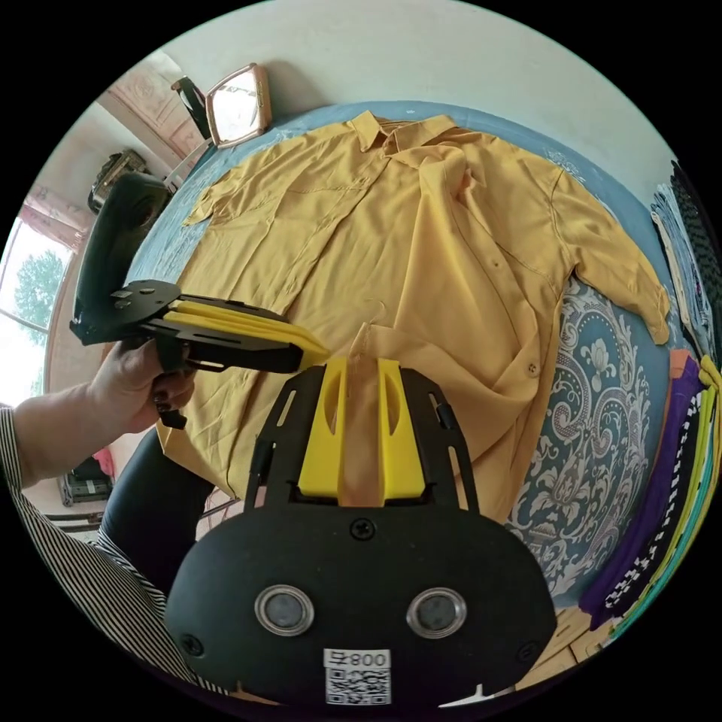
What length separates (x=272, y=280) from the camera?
0.286 metres

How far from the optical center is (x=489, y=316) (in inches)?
8.15

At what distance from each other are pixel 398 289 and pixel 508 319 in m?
0.132

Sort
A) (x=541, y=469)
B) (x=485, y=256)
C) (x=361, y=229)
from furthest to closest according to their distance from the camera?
(x=361, y=229), (x=485, y=256), (x=541, y=469)

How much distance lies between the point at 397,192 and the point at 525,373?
32.3 cm

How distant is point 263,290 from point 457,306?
10.67 inches

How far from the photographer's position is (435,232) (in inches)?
9.48

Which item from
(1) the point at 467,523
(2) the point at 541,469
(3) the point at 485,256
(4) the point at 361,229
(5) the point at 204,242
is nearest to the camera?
(1) the point at 467,523

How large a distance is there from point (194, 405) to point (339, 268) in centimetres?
31.1

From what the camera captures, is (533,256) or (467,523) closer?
(467,523)

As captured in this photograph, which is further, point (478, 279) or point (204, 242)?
point (204, 242)

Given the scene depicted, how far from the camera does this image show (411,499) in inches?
2.31

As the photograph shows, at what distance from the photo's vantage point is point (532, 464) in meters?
0.174

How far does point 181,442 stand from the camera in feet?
0.884

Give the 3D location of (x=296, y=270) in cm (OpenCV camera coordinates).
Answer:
(-9.8, -13.6, 27.7)

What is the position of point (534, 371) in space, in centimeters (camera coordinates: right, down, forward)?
(17.5, 0.6, 17.5)

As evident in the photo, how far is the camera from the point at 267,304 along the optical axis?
0.913 feet

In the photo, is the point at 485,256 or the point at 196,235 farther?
the point at 196,235

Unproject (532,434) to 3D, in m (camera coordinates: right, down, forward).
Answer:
(0.183, 0.075, 0.178)

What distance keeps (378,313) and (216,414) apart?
269mm

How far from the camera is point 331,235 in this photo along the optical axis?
276 millimetres

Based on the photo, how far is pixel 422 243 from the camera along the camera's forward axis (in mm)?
243

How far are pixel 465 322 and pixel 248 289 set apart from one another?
31.7 centimetres
